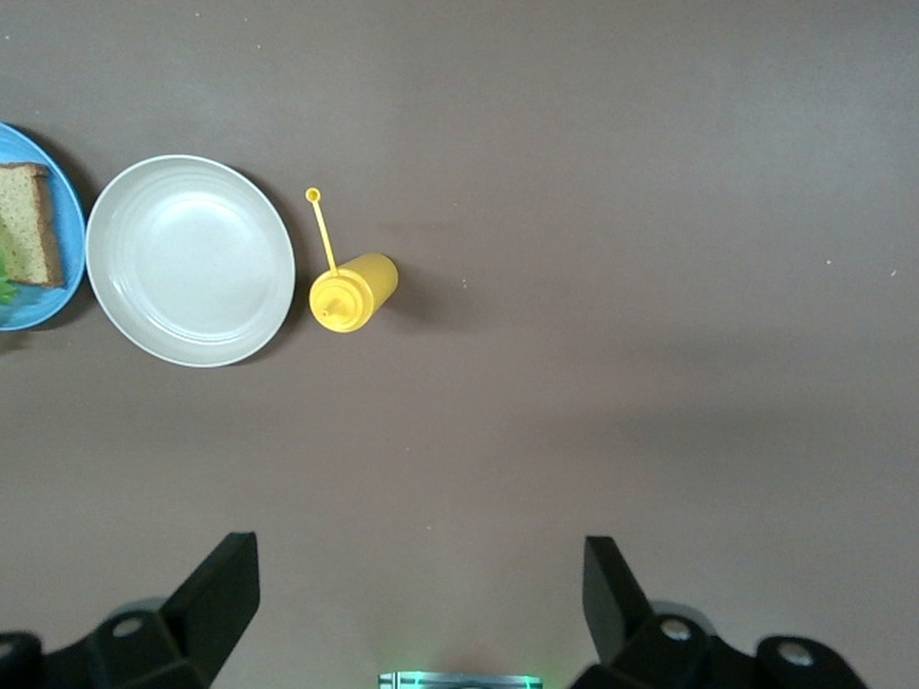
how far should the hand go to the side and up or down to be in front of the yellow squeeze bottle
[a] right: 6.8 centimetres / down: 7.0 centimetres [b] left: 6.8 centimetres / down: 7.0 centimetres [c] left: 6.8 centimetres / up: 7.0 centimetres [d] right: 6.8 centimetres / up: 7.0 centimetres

c

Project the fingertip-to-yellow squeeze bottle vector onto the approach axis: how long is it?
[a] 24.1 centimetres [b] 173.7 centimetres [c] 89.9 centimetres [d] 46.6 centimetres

a

